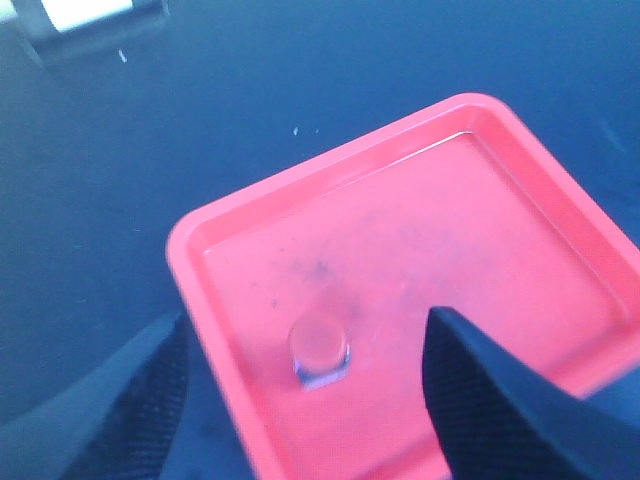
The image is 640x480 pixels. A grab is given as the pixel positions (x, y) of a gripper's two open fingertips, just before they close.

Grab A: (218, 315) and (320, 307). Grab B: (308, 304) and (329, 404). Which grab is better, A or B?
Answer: B

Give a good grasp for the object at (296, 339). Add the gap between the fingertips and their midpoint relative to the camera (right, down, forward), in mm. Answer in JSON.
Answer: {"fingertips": [[277, 356], [361, 347]], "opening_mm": 59, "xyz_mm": [7, 94, 348]}

